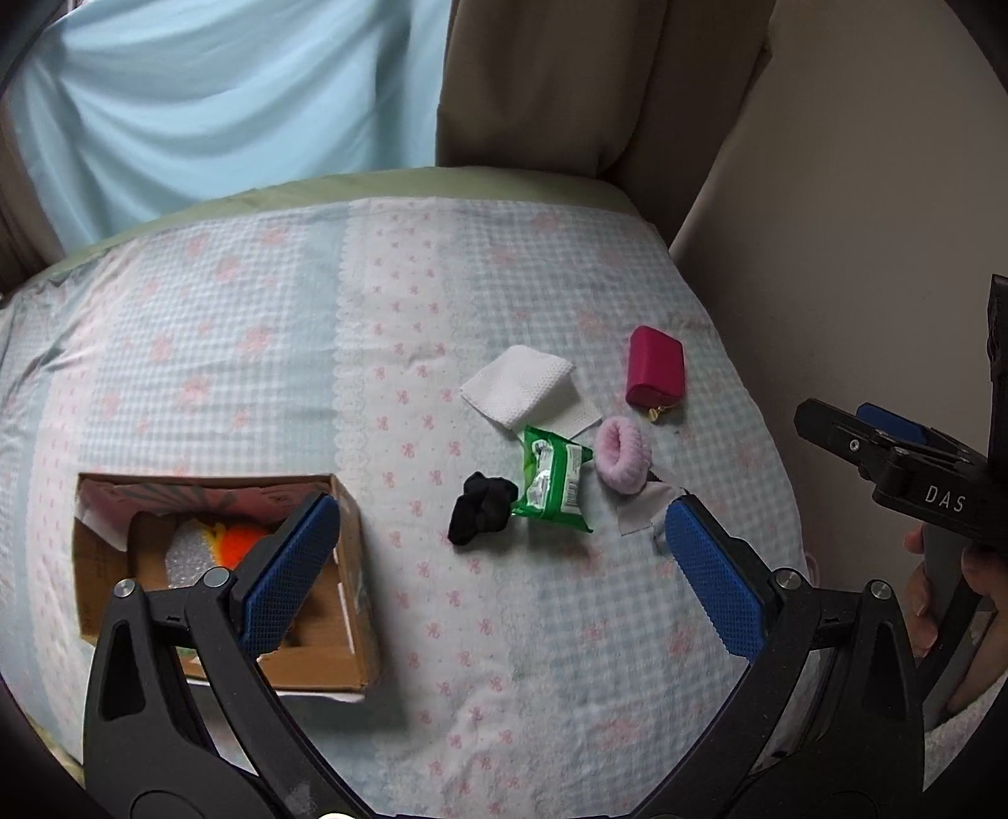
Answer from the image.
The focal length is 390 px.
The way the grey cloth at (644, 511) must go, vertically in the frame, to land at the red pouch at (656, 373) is up.
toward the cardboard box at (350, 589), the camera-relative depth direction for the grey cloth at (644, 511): closer
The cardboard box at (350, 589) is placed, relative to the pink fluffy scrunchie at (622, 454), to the left in this shot.
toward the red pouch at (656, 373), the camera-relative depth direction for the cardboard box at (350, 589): farther
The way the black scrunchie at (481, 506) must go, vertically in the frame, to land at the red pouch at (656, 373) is up.
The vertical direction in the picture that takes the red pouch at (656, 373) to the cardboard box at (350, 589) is down.
